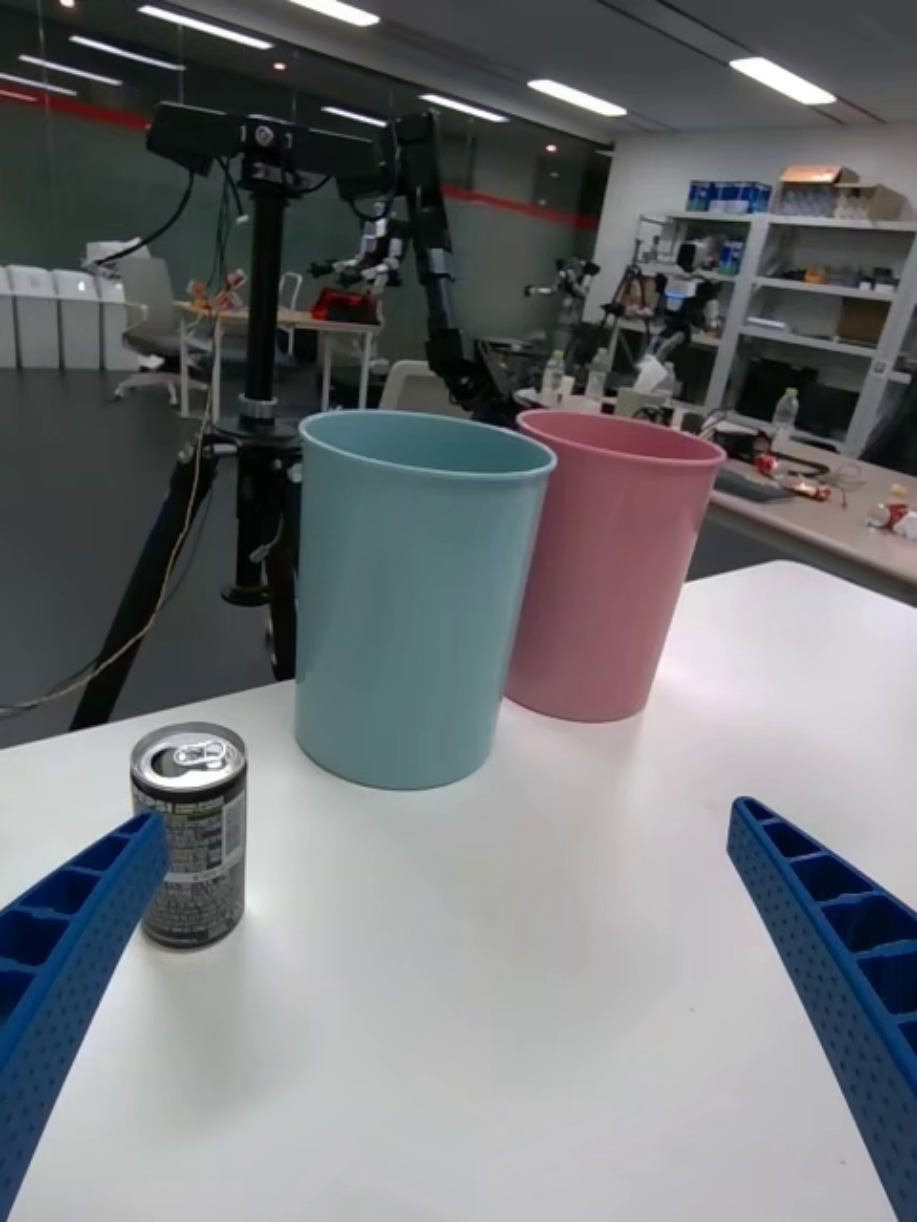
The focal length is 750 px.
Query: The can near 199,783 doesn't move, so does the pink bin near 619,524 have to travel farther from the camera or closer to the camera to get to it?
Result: closer
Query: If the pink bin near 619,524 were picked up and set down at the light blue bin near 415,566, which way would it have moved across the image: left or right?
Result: left
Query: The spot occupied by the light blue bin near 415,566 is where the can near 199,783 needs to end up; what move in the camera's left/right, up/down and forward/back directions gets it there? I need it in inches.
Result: right by 3.6 / up by 4.1 / forward by 3.9
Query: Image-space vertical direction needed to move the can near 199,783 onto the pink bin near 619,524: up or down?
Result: up
